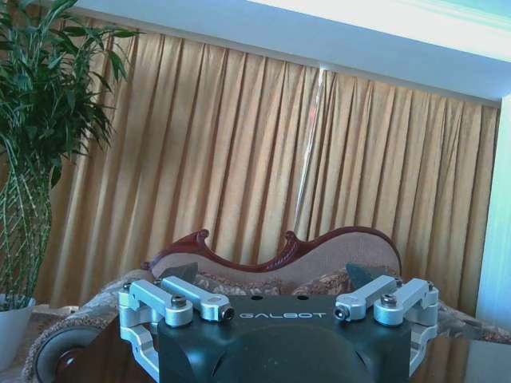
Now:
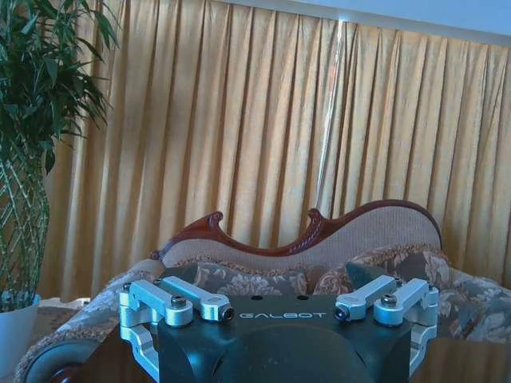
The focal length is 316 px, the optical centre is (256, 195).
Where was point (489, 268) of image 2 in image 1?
[446, 293]
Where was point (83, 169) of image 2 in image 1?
[82, 185]
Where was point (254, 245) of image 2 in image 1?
[236, 261]
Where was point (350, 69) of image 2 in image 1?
[329, 110]
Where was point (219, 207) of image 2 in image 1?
[206, 226]
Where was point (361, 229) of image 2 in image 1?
[330, 251]
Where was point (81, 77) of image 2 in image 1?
[91, 105]
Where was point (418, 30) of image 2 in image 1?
[388, 82]
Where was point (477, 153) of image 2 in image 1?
[437, 190]
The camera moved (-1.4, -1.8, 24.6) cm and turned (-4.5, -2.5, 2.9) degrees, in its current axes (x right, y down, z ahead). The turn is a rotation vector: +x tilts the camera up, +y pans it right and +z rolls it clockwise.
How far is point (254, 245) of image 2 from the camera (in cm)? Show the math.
Same point in image 1: (236, 261)
Lens distortion: small
Without the rotation = (236, 261) rotated by (4.5, 2.5, -2.9) degrees = (253, 236)
Shift in y = 236 - 245 = -9 px, too small to triangulate
Depth: about 235.0 cm
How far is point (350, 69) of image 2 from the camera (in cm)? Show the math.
Same point in image 1: (329, 110)
Lens distortion: small
Without the rotation = (329, 110) rotated by (4.5, 2.5, -2.9) degrees = (341, 78)
Shift in x = 341 - 350 = -9 px, too small to triangulate
Depth: about 236.8 cm
